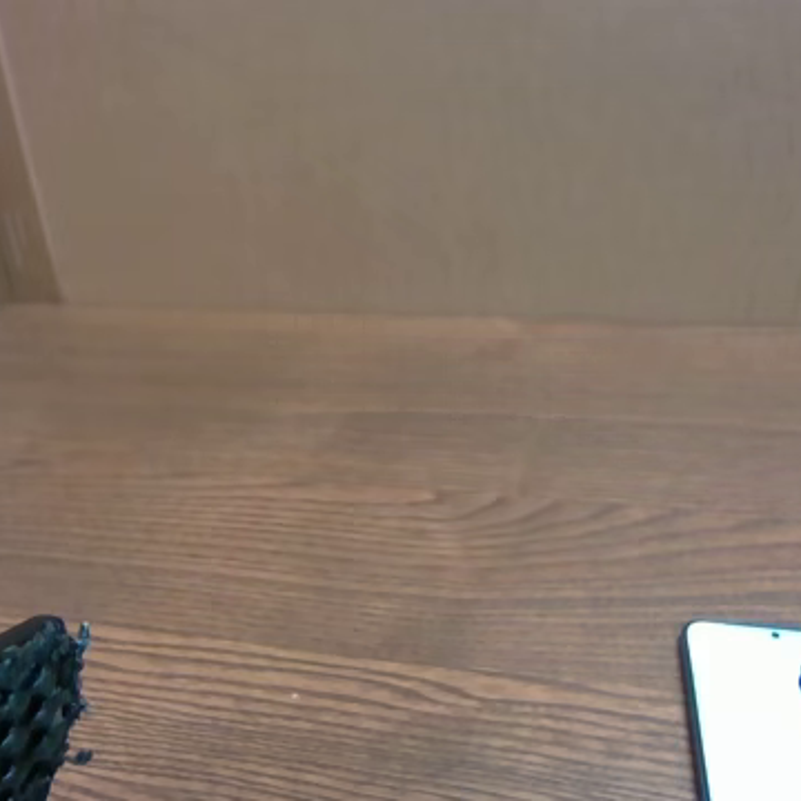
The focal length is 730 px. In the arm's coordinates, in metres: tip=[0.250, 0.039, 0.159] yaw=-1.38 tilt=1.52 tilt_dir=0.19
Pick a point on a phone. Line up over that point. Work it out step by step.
Phone: at (764, 757)
Where the gripper would land: below the image
Gap right in the image ≈ 0.118 m
Gap up in the image ≈ 0.097 m
Image right, in the arm's axes = (cos(yaw), sin(yaw)) = (cos(-1.38), sin(-1.38)) = (0.190, -0.982)
Image up, in the arm's axes = (-sin(yaw), cos(yaw)) = (0.982, 0.190)
Move = gap right × image right + gap up × image up = 0.118 × (0.190, -0.982) + 0.097 × (0.982, 0.190) = (0.118, -0.097) m
Goal = tip + move = (0.250, 0.039) + (0.118, -0.097) = (0.368, -0.058) m
Length of the move = √(0.118² + (-0.097)²) = 0.153 m
Already lined up (within 0.02 m)? 0.153 ≥ 0.02, so no
